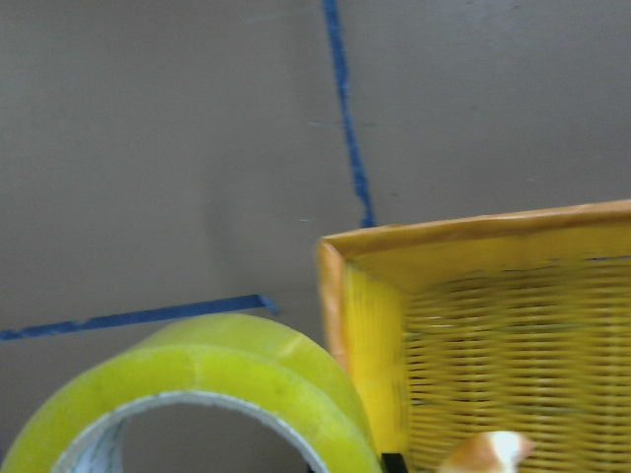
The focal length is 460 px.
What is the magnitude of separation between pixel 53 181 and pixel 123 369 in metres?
0.360

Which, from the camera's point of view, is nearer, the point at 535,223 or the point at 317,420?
the point at 317,420

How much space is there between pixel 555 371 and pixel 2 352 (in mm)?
467

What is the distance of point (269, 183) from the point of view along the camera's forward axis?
337 mm

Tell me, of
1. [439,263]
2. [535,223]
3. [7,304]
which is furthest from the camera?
[7,304]

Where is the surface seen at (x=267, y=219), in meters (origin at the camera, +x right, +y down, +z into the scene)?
(-0.036, -0.012, 0.337)

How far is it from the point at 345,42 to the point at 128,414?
0.918 ft

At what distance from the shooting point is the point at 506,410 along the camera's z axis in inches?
10.72

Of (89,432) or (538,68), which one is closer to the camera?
(89,432)

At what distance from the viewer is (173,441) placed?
365 mm

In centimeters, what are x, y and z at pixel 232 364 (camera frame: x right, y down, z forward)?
(-2.1, 3.2, 11.3)

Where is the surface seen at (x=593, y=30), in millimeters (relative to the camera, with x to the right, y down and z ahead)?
(163, -121, 268)

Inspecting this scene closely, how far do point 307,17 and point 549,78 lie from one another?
0.552 ft

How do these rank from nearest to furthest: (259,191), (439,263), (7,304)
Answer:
(439,263) → (259,191) → (7,304)

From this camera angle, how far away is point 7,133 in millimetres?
427

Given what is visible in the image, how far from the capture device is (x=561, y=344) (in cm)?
26.4

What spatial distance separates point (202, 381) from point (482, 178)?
232 millimetres

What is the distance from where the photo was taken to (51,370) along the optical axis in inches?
16.07

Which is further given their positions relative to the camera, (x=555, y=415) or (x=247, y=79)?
(x=247, y=79)

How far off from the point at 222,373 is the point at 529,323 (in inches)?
8.59

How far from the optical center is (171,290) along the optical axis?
366 mm

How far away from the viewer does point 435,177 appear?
29.8 cm

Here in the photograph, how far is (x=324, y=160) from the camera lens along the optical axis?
32.2 centimetres
